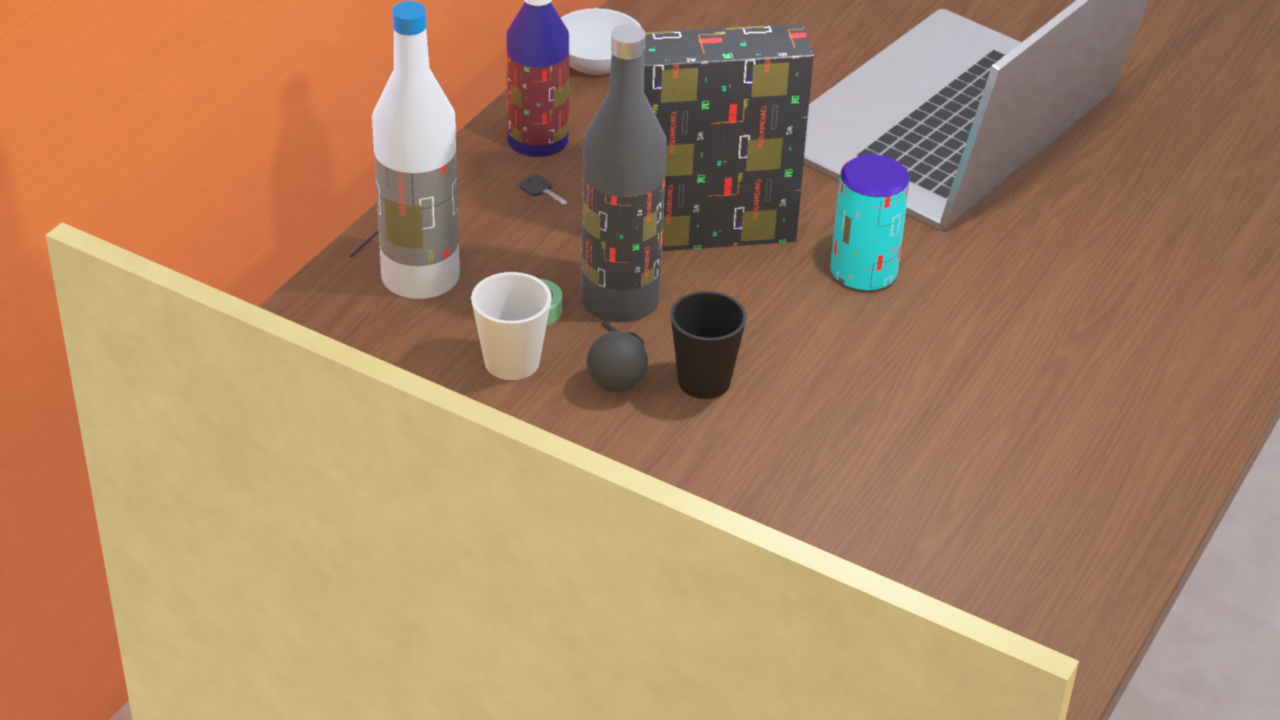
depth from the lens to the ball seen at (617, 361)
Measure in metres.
2.08 metres.
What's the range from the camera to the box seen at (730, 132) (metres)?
Roughly 2.19 metres from the viewpoint.
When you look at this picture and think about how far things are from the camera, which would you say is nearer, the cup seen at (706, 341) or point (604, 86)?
That would be the cup seen at (706, 341).
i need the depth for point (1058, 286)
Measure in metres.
Its depth is about 2.25 metres.
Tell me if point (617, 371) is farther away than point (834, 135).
no
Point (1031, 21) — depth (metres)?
Roughly 2.61 metres from the viewpoint.
